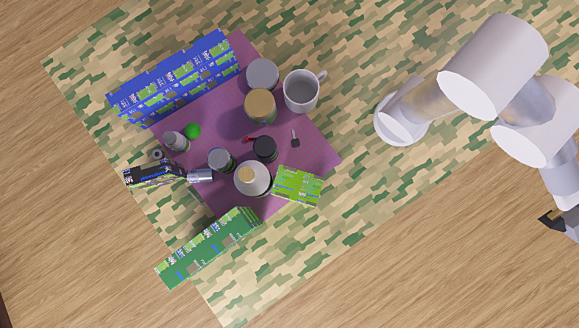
### How far away does the box @ (207,246) sit from the point where this was shot?
1: 1.59 meters
2: 0.93 meters
2: 0.93 meters

### Between the box @ (207,246) and the surface at (224,82), what's the distance?
1: 0.22 meters
2: 1.06 meters
3: 0.48 meters
3: 0.48 meters

### Which object, the surface at (551,96) or the ball @ (193,130), has more distance to the camera?
1: the ball @ (193,130)
2: the surface at (551,96)
1: the ball @ (193,130)

### What is the depth value of the can @ (262,74)?
1: 0.58 meters
2: 1.22 meters
3: 0.27 meters
2: 1.22 meters

### Please report the distance between the lens and the surface at (541,26).
1: 3.38 meters
2: 2.06 meters
3: 1.25 meters
4: 5.56 meters
3: 1.25 meters

### From the camera, how far is the surface at (312,75)?
1: 0.63 meters
2: 1.15 meters
2: 1.15 meters

### distance camera the surface at (240,6)
1: 1.27 meters
2: 1.79 meters
1: 1.27 meters

